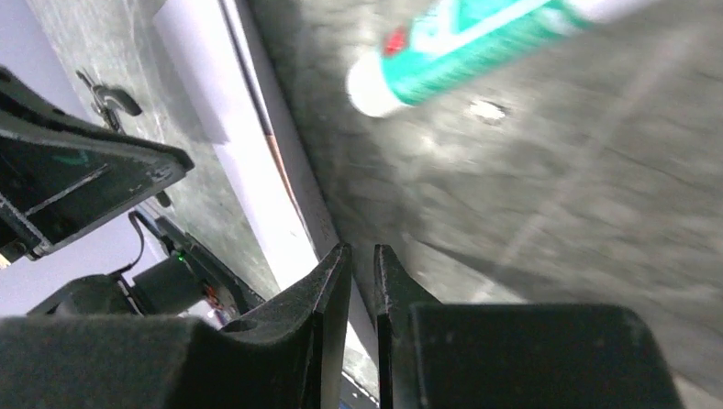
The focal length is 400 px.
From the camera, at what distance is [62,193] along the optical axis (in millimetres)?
221

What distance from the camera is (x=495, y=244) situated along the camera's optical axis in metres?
0.127

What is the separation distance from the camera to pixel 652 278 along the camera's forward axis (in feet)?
0.311

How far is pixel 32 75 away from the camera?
53.1cm

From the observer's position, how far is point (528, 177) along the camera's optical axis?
107 millimetres

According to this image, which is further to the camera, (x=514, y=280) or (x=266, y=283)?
(x=266, y=283)

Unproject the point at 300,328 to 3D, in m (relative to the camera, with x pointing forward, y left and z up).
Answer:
(0.070, 0.011, -0.022)

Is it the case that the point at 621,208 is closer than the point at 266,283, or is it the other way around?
the point at 621,208

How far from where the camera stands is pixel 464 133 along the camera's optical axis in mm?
115

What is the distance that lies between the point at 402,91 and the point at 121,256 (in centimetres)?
75.1

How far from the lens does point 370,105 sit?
0.372 ft

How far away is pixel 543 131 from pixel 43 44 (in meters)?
0.652

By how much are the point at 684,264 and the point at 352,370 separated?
235 millimetres

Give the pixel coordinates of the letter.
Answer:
[278, 168]

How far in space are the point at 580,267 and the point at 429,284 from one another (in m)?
0.067

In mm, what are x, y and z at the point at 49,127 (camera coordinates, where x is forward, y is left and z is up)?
(224, 171, 42)

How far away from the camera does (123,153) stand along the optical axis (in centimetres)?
22.2

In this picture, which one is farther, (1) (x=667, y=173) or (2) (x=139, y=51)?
(2) (x=139, y=51)
